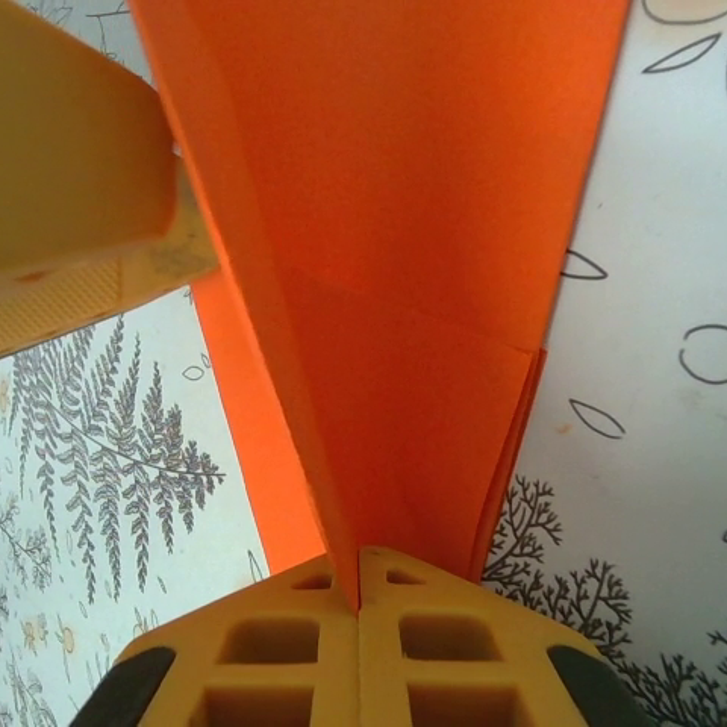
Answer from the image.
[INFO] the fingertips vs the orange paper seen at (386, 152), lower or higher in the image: Lower.
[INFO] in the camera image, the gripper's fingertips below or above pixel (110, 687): Above.
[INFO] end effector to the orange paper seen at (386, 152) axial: 0.025 m.
